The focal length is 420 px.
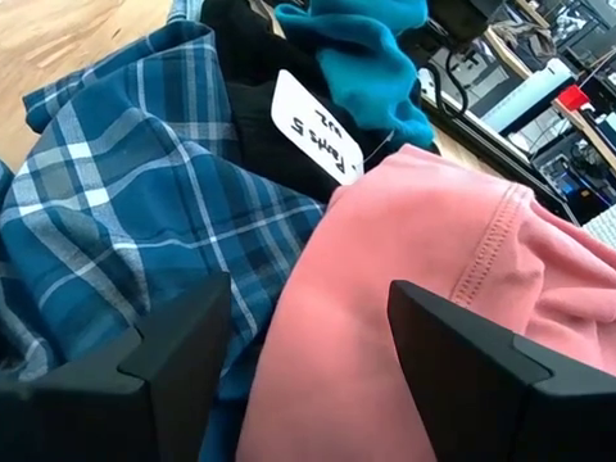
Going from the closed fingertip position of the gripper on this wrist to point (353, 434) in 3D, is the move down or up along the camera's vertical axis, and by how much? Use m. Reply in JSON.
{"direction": "down", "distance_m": 0.028}

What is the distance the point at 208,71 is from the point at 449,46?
49.3cm

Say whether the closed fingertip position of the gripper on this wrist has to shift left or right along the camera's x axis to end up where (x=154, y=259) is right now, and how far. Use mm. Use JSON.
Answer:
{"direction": "left", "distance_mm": 39}

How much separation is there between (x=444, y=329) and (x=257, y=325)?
51 mm

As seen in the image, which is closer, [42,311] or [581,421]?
[581,421]

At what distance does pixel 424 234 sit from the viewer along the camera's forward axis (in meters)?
0.119

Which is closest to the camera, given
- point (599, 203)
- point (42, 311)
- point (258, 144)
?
point (42, 311)

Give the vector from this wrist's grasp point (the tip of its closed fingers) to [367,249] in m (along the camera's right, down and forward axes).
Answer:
(0.016, -0.014, 0.006)

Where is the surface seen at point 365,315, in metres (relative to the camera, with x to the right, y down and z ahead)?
(0.014, 0.022, 0.109)

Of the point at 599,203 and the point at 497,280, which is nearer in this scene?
the point at 497,280

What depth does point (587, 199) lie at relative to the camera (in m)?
2.947

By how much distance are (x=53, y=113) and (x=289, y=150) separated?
0.310 ft

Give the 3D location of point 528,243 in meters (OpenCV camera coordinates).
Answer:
(0.064, 0.004, 0.129)

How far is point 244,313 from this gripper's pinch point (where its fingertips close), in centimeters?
1.8

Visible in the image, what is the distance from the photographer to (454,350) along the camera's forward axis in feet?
0.257

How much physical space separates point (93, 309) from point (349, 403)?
66 millimetres

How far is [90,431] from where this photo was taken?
1.53 inches

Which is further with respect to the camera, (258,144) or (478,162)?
(478,162)

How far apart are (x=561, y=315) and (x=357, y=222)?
7.1cm

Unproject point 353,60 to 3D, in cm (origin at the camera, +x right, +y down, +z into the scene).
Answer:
(2.2, -8.4, 20.8)

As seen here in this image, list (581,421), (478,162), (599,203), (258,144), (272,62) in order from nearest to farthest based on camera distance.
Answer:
(581,421)
(258,144)
(272,62)
(478,162)
(599,203)

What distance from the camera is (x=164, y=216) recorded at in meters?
0.113

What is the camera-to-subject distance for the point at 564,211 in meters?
0.703

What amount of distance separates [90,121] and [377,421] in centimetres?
11.7

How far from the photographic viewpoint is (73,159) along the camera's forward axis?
115 millimetres

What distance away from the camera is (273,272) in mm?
123

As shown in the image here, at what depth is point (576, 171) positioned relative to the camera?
3.000 m
